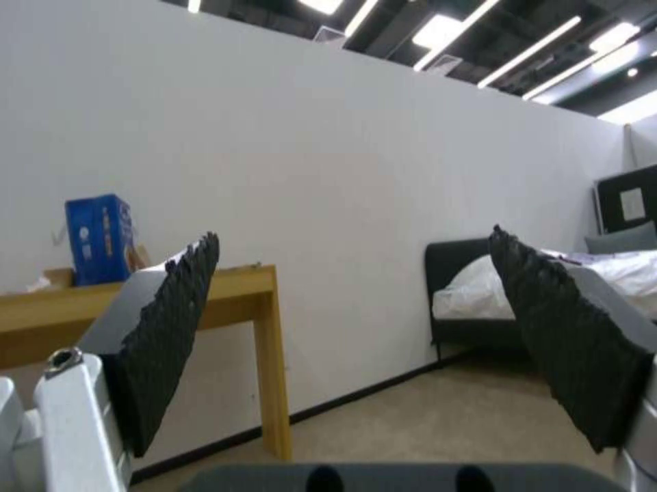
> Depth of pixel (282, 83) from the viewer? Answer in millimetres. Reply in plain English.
From the viewpoint of this photo, pixel (282, 83) is 2374 mm away.
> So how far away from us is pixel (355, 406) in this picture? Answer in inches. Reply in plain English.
Measured from the camera, pixel (355, 406) is 90.7 in away.
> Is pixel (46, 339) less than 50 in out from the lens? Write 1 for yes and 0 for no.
0
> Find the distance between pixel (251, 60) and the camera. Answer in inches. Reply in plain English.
Along the camera's viewing axis, pixel (251, 60) is 89.3 in out.
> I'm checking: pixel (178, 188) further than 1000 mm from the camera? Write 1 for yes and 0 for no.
1
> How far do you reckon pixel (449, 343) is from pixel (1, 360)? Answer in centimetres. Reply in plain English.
The vector from pixel (449, 343) to pixel (1, 360) has a length of 278.9 cm.
